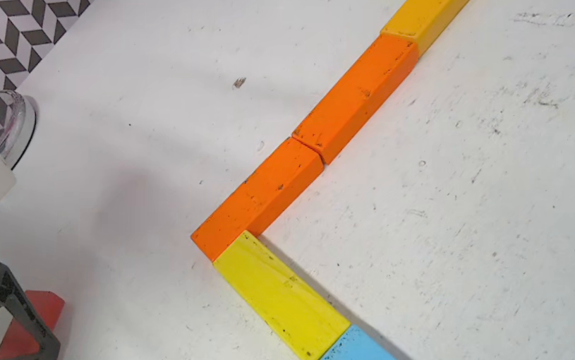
> Which one's further back, the point at (492, 321) or the point at (567, 53)?
The point at (567, 53)
> Quick one: depth of the point at (92, 138)?
40.0 cm
> As seen in the photo, which lies farther from the camera: the point at (382, 104) or the point at (441, 289)?
The point at (382, 104)
